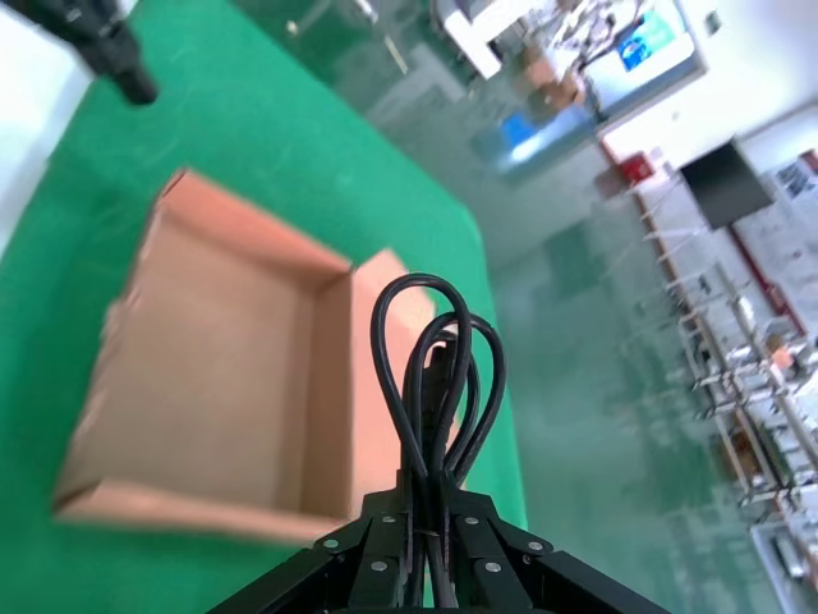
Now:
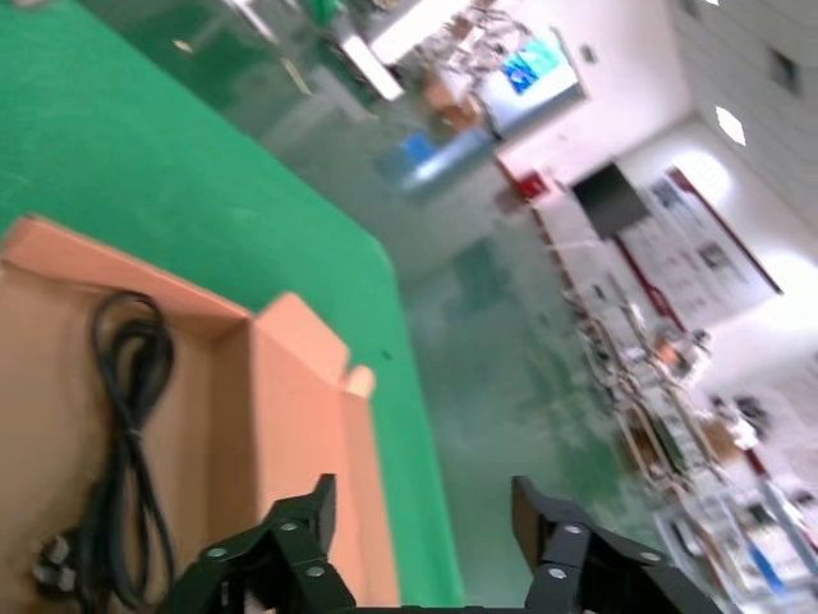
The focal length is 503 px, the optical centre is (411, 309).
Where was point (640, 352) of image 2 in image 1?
[749, 353]
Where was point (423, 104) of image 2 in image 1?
[523, 82]
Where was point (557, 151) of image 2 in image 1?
[667, 131]
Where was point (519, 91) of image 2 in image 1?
[629, 66]
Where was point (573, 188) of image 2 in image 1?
[682, 171]
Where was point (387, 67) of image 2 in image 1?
[488, 43]
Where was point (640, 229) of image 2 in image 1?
[760, 218]
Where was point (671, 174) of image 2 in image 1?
[802, 155]
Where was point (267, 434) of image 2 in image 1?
[361, 373]
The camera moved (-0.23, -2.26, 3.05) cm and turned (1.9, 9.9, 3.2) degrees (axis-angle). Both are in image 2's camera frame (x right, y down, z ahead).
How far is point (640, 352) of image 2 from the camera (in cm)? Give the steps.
Match in image 1: (749, 353)
Lens distortion: small
With the camera's turn undone = (749, 353) rotated by (-1.9, -9.9, -3.2) degrees = (638, 350)
Parallax in x = 638 − 640 = -2 px, too small to triangulate
Depth by eye ≈ 485.6 cm
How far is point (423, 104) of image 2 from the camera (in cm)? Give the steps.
Match in image 1: (523, 82)
Lens distortion: small
With the camera's turn undone = (523, 82) rotated by (-1.9, -9.9, -3.2) degrees = (422, 103)
Parallax in x = 422 − 423 = -1 px, too small to triangulate
Depth by eye ≈ 497.2 cm
